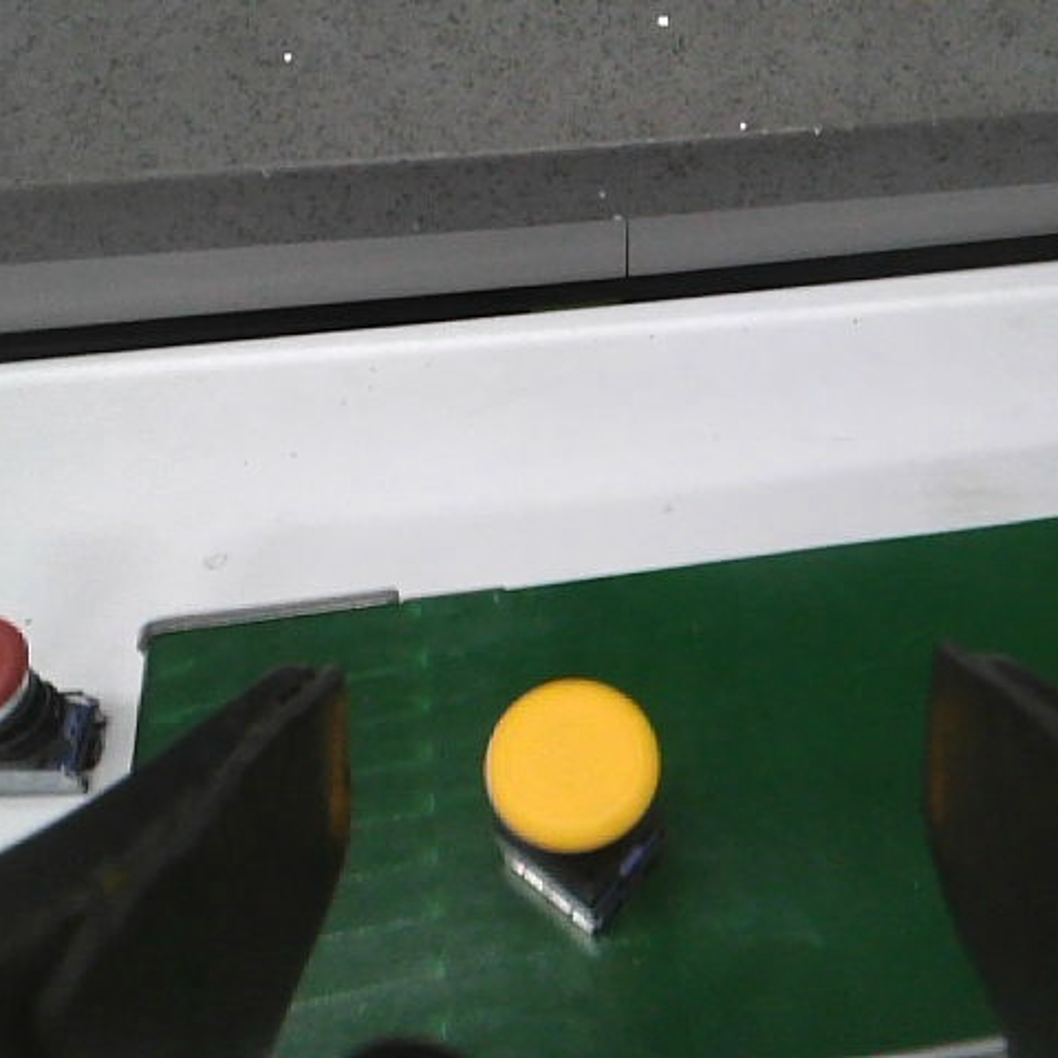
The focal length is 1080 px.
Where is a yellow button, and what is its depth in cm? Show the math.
Location: (571, 754)
Endpoints: (571, 679), (571, 851)
Size in pixels = 851 − 679 = 172 px
Actual size ≈ 3.7 cm
Depth = focal length × actual size / size in pixels = 1080 × 3.7 / 172 = 23.2 cm
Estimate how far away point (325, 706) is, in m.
0.105
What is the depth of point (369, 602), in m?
0.340
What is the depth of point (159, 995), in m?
0.073
